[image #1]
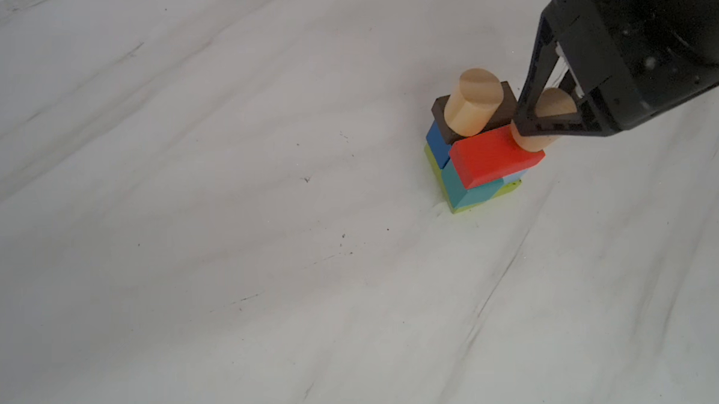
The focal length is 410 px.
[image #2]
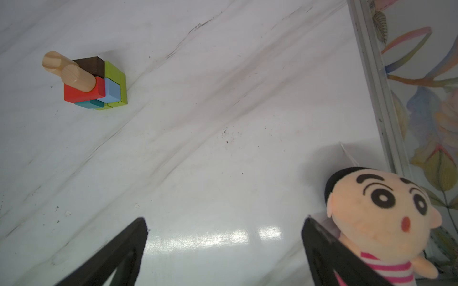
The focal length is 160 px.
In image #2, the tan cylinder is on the left.
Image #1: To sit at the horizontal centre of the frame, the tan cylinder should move left.
